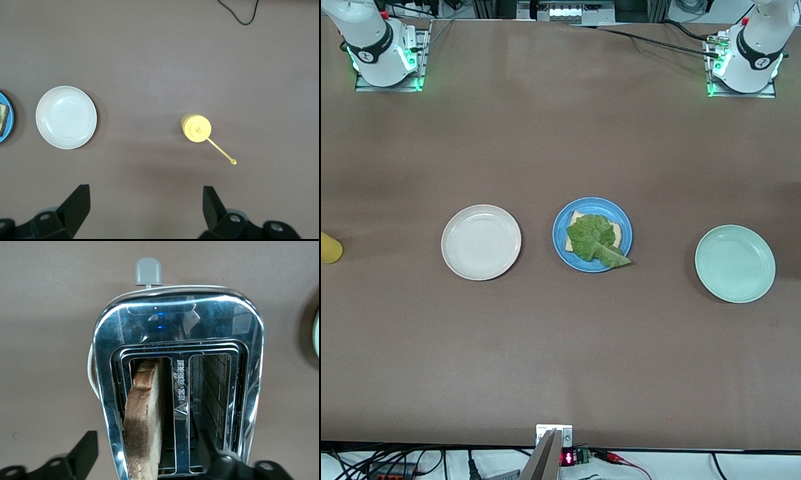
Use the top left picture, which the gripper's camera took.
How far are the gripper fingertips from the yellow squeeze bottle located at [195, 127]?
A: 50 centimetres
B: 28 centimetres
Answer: B
